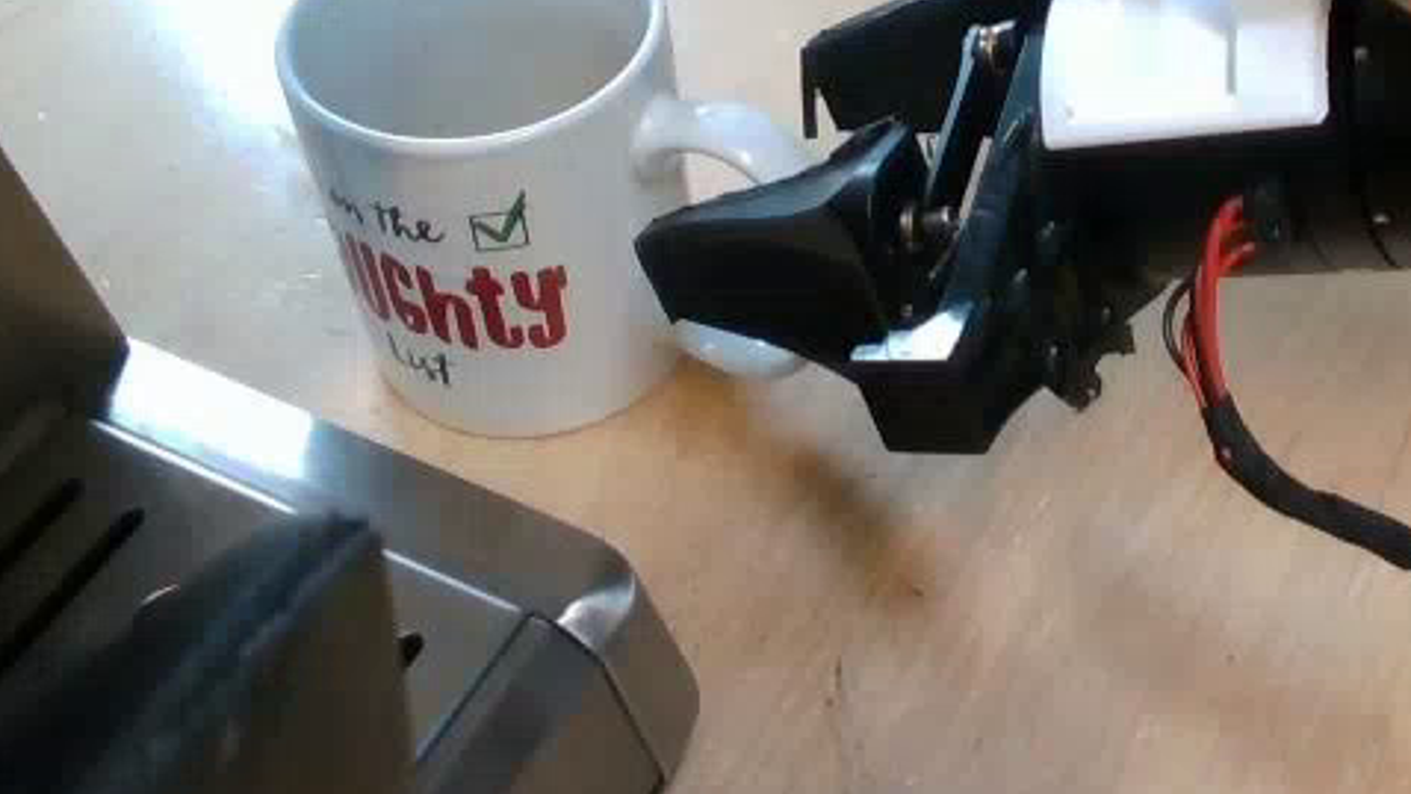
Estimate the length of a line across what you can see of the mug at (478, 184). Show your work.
Actual size ~ 8.8 cm
Edge pixels: (348, 281), (668, 44)
Size in pixels = sqrt((668 - 348)**2 + (281 - 44)**2) = 398 px
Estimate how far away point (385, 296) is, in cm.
38.6
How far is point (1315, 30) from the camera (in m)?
0.28
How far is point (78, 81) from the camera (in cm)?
50.6
